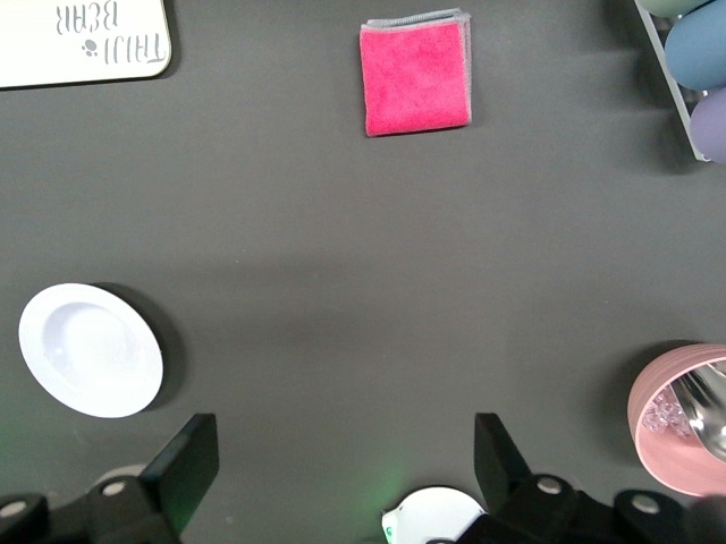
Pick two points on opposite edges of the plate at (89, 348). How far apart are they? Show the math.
Actual size ≈ 22.0 cm
Edges: (36, 295), (146, 405)
Apparent size = √((146 - 36)² + (405 - 295)²) = 156 px
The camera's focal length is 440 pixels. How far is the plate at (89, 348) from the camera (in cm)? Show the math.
Distance = focal length × actual size / apparent size = 440 × 22.0 / 156 = 62.1 cm
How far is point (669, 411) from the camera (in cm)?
55.4
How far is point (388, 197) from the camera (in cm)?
54.7
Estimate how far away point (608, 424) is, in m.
0.61
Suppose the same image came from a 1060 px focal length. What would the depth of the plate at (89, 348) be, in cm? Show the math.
Distance = focal length × actual size / apparent size = 1060 × 22.0 / 156 = 149.5 cm
